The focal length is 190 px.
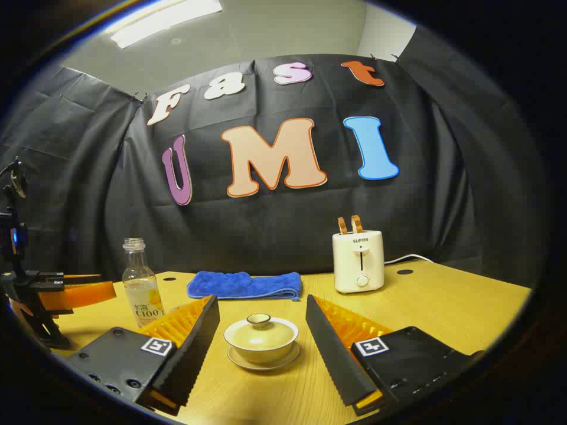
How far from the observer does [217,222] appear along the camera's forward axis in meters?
0.73

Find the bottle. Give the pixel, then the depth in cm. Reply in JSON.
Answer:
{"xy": [142, 289], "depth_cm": 21.2}

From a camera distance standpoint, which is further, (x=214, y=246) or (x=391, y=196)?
(x=214, y=246)

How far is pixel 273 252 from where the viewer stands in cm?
72.3

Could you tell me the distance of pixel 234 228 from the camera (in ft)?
2.38

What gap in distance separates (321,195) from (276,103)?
20.32 inches

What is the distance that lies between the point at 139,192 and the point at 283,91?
90.1cm

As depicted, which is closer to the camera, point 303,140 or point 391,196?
point 391,196

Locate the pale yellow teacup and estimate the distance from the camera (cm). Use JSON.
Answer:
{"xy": [260, 337], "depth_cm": 16.5}

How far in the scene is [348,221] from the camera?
68.1 centimetres

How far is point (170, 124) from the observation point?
2.544 feet

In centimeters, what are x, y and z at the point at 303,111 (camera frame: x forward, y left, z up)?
(71.3, -9.7, 49.5)

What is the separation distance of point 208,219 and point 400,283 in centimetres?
74.0

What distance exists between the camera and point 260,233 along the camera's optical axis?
0.72 meters

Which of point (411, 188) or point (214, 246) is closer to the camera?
point (411, 188)

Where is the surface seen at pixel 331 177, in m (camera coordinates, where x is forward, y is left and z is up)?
(0.692, -0.183, 0.147)

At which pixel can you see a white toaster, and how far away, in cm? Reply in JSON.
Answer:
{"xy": [358, 260], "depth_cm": 43.7}

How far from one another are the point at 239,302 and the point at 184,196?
55.0cm

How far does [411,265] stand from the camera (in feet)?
1.89

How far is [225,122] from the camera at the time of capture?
0.74 m
